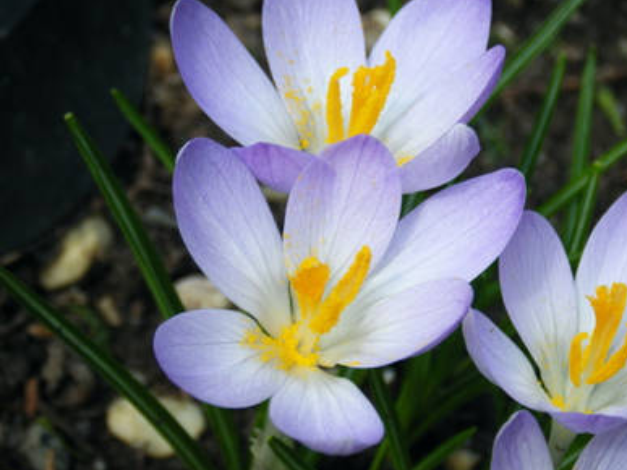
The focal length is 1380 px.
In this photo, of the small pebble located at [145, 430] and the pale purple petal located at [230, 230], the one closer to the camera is the pale purple petal.
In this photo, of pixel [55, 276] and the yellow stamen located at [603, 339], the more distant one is pixel [55, 276].
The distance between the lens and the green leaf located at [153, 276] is 9.2 in.
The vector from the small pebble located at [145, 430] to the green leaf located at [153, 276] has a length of 2.2 in.
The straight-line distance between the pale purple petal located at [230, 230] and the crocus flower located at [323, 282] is 0.6 in.
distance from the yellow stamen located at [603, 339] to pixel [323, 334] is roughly 1.7 in
